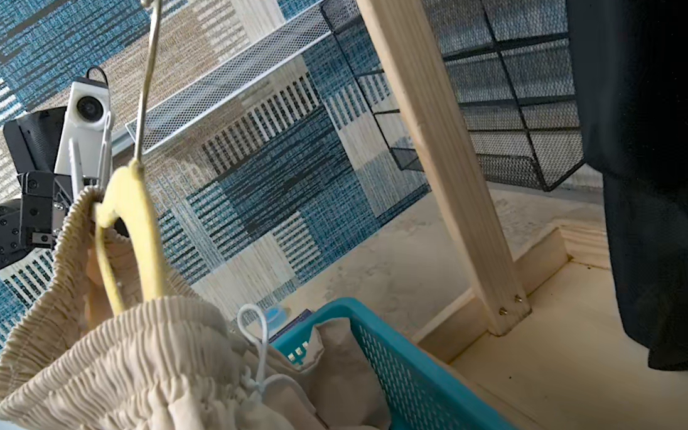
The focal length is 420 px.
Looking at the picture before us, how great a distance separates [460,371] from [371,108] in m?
0.570

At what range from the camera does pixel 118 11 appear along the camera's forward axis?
27.58 inches

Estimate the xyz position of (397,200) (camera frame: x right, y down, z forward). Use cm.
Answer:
(10.7, -2.4, 97.3)

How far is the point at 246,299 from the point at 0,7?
62.5cm

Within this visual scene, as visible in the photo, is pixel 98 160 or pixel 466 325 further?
pixel 466 325

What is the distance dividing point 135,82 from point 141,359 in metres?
0.716

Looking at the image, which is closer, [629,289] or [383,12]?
[383,12]

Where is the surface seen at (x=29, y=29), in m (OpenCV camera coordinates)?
(-0.508, -0.280, 0.647)

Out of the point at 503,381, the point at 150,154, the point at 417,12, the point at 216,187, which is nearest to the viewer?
the point at 417,12

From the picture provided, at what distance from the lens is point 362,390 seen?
1.449 ft

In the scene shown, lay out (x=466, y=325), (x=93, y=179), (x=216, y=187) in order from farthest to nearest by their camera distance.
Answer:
1. (x=216, y=187)
2. (x=466, y=325)
3. (x=93, y=179)

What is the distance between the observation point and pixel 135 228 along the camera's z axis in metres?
0.163

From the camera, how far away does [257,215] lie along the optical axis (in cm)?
85.2

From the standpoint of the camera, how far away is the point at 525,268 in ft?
1.705

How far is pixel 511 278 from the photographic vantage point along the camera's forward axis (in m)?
0.484

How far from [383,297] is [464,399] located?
358 mm

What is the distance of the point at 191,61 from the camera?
0.760 meters

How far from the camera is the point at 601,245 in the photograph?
502mm

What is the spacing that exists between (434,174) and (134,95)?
0.567m

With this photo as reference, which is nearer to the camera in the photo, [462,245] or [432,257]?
[462,245]

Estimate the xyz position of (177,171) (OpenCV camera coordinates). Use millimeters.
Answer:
(-317, -78, 777)

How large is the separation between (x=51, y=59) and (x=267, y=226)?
463mm

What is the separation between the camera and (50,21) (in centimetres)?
65.8
